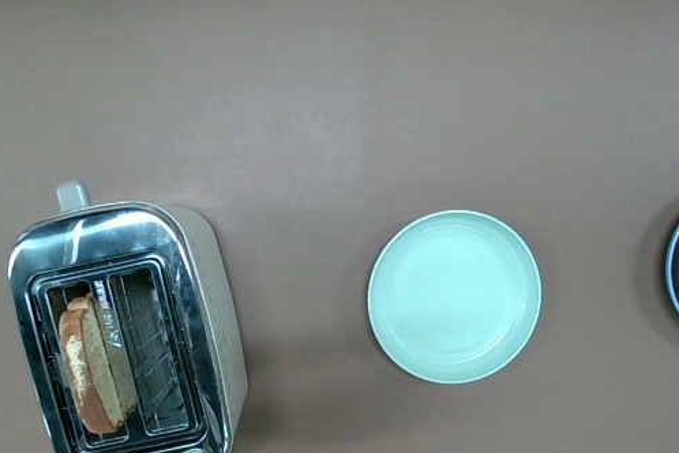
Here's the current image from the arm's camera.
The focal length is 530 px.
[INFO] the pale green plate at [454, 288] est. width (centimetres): 20
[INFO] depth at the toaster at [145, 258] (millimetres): 425
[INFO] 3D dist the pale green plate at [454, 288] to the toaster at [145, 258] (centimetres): 36
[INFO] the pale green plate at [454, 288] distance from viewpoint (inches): 24
